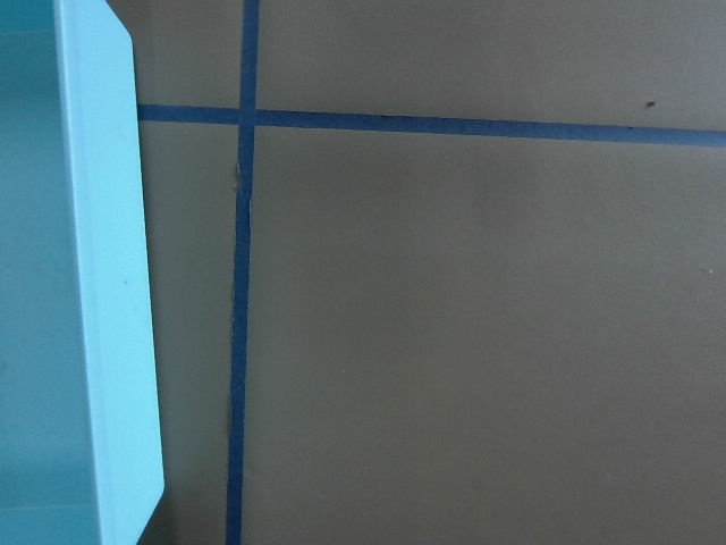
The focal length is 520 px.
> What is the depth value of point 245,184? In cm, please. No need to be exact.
34 centimetres
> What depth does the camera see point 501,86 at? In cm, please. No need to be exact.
34 centimetres
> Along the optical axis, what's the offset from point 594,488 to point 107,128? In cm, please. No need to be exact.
-8 centimetres
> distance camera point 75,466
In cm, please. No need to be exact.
34 centimetres
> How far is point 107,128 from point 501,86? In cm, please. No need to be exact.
24 centimetres
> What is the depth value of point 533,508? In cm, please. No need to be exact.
35 centimetres
